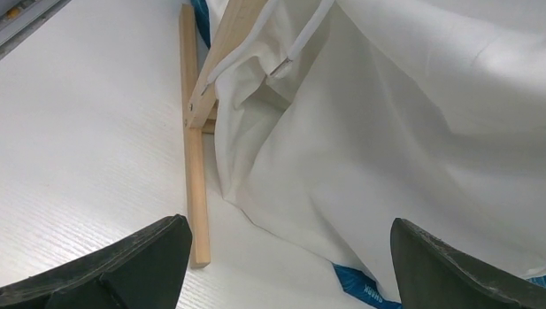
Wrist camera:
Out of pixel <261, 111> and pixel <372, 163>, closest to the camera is pixel <372, 163>.
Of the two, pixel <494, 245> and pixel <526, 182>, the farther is pixel <494, 245>.
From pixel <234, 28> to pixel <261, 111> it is 122 millimetres.
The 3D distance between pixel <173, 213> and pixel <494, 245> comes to 254 millimetres.
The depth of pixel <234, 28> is 255 millimetres.
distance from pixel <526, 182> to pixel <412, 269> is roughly 120 millimetres
